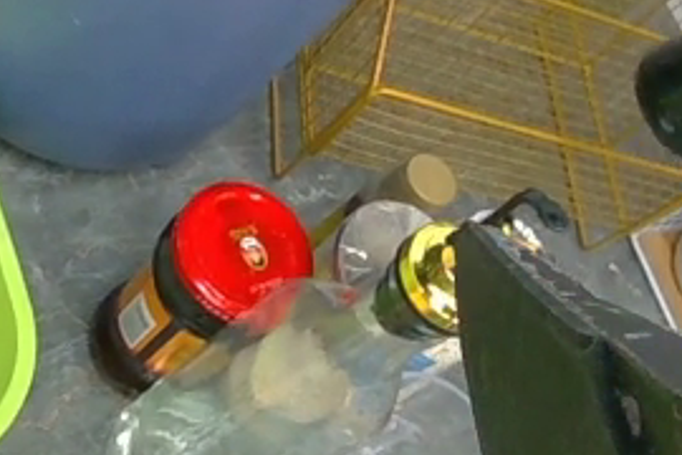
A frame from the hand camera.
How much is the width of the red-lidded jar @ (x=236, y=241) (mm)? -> 47 millimeters.
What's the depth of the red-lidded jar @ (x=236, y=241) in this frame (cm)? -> 43.3 centimeters.
